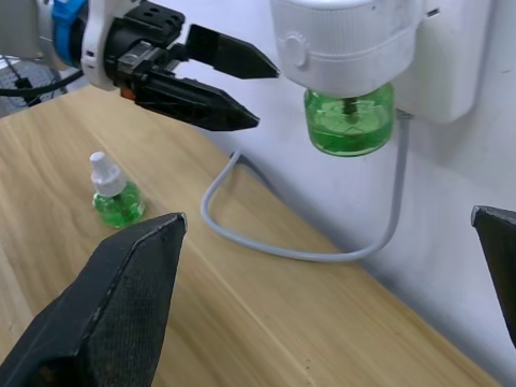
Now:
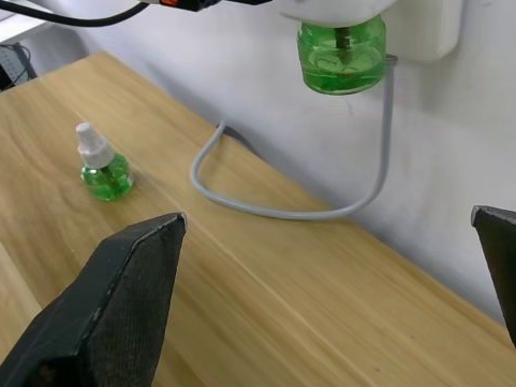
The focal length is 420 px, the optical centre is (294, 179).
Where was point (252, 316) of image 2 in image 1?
[251, 361]
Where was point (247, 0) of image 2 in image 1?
moved
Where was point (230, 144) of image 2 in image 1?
[242, 176]
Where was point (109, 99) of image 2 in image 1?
[127, 122]
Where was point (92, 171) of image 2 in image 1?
[104, 199]
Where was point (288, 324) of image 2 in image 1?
[287, 372]
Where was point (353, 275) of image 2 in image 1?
[357, 324]
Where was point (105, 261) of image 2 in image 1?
on the gripper
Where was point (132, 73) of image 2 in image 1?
hidden
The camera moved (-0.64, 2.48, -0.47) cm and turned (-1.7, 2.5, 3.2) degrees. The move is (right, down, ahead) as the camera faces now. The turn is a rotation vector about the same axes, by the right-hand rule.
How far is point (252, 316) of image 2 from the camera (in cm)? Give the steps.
Match in image 1: (251, 361)
Lens distortion: small
Without the rotation = (251, 361) rotated by (1.7, -2.5, -3.2) degrees = (243, 350)
Disparity in y = 350 - 316 = 34 px
Pixels from centre = 350 - 179 = 171 px
Depth = (focal length * move down - pixels from centre * move ahead) / disparity = (420 * 2.48 - 171 * (-0.47)) / 34 = (1041.6 - (-80.37)) / 34 = 1121.97 / 34 = 33.0 cm
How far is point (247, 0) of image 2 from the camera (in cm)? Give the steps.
Match in image 1: it moved, so can't triangulate
Depth ≈ 23.3 cm
